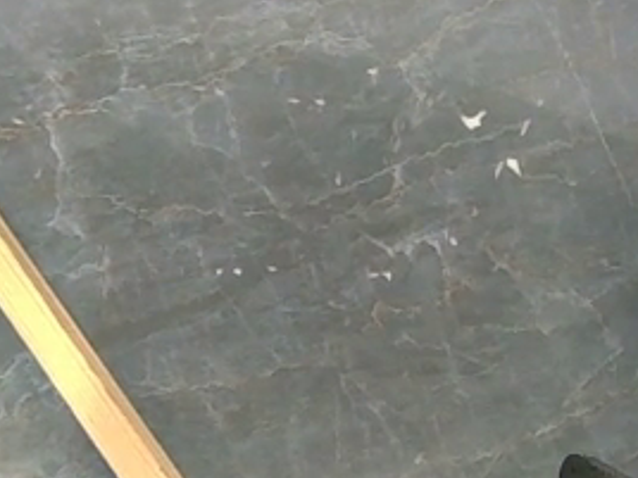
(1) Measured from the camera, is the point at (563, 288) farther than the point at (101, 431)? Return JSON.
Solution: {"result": true}
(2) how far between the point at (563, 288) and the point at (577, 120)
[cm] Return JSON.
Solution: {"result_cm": 7.3}
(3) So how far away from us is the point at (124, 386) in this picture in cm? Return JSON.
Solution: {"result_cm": 38.8}
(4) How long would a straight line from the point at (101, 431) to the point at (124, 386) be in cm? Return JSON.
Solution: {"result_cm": 2.7}
